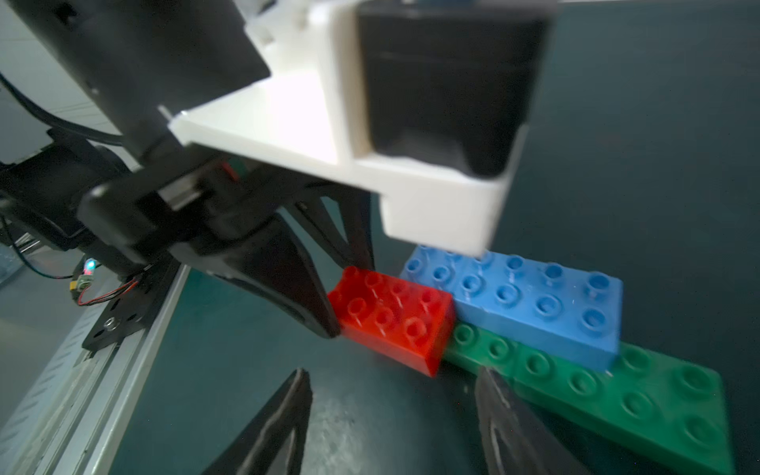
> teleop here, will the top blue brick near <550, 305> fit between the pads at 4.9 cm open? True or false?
true
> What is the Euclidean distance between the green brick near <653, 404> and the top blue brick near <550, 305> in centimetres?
That's roughly 4.5 cm.
